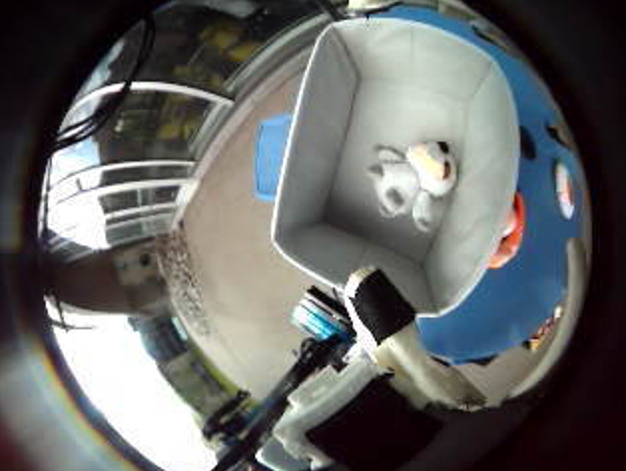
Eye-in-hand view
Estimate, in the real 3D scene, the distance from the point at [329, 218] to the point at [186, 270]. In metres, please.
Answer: 4.86 m
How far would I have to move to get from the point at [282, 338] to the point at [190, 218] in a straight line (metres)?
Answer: 3.00 m
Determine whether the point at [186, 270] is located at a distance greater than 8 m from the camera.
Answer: no
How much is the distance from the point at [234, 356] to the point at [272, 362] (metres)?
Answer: 2.27 m
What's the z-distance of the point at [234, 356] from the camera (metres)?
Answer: 3.38 m
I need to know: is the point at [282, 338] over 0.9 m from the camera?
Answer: yes
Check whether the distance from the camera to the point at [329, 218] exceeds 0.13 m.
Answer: yes
